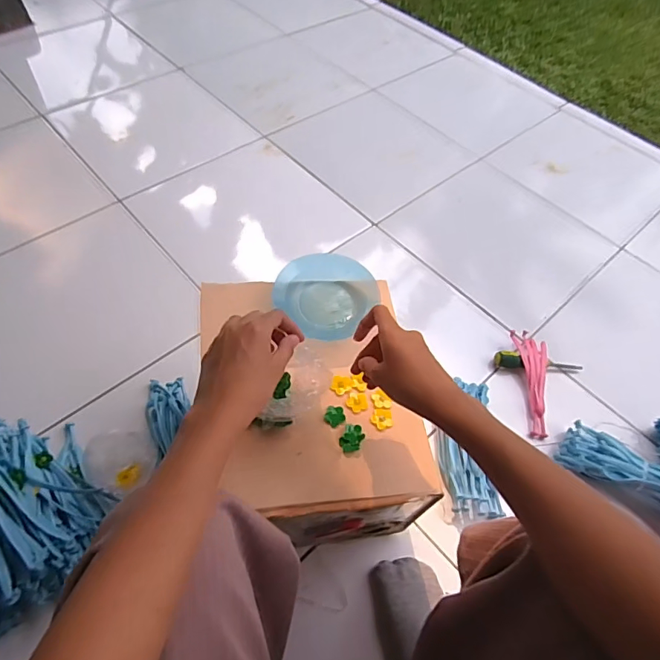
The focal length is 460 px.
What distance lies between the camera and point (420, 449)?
485mm

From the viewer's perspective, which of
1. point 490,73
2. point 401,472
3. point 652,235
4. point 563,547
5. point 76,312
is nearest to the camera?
point 563,547

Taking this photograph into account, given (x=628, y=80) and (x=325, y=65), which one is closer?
(x=325, y=65)

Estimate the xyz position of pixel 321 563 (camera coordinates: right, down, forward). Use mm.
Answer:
(-12, 320, 640)

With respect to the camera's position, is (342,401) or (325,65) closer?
(342,401)

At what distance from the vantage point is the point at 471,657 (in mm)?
341

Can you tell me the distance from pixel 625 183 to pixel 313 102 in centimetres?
87.7

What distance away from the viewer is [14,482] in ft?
1.88

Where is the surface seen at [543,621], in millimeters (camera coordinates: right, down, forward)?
(139, 189, 308)

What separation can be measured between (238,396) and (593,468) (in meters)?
0.59

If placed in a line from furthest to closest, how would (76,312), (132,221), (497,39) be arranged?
(497,39)
(132,221)
(76,312)

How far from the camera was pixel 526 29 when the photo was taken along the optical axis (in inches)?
76.47

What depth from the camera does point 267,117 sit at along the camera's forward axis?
116.8 cm

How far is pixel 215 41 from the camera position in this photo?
5.584 ft

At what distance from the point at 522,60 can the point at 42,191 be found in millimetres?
1818

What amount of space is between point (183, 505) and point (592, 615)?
25.3 centimetres

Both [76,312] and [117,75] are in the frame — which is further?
[117,75]

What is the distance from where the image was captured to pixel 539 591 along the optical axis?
0.31 metres

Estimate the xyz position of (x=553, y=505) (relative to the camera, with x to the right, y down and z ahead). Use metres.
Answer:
(0.140, 0.110, 0.295)

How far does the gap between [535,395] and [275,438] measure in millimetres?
510

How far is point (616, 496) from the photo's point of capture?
72.2 cm

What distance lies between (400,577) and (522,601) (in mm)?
322

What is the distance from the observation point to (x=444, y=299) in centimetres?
92.2
